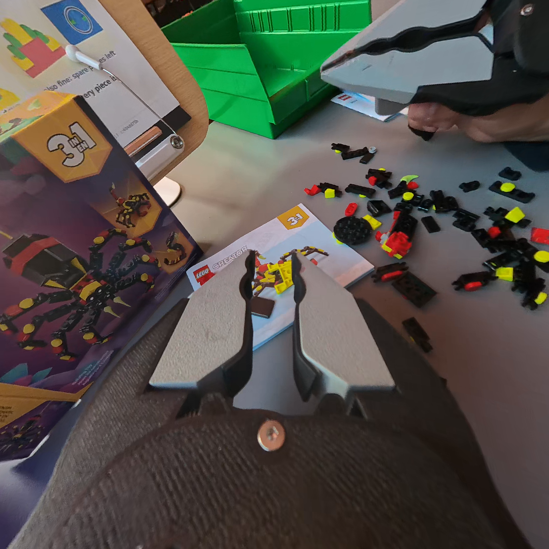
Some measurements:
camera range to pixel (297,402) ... 15 cm
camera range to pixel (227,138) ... 35 cm
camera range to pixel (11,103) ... 17 cm
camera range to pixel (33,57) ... 17 cm
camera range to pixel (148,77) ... 22 cm
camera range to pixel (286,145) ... 31 cm
